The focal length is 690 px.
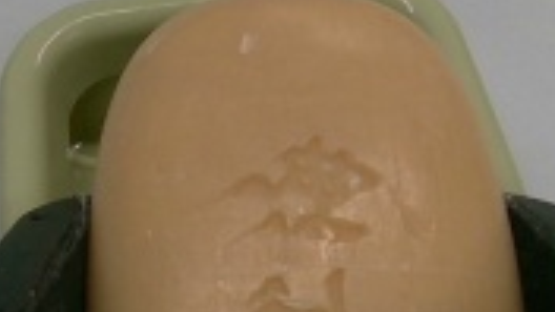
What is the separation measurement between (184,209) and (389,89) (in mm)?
30

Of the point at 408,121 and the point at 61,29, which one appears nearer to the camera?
the point at 408,121

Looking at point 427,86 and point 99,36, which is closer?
point 427,86

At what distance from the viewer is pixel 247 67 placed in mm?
87

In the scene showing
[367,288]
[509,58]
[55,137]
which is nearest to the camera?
[367,288]

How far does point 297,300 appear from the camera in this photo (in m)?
0.073

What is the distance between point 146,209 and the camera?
0.079 metres

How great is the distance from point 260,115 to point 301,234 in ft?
0.053

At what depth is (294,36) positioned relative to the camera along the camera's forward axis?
90 millimetres

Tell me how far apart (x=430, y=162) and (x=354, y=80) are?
0.045ft

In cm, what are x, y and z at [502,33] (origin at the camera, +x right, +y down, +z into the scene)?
(5.3, -2.9, 17.0)

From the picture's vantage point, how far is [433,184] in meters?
0.082

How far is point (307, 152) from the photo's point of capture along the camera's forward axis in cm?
8.1

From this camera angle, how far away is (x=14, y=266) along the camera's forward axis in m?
0.074

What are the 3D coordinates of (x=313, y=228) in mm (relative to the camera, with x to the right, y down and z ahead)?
(4, 8, 77)

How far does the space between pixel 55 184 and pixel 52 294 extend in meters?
0.047

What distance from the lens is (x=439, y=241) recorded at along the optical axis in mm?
79

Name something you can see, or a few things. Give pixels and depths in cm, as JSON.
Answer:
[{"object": "peach soap bar", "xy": [307, 300], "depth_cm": 7.3}]
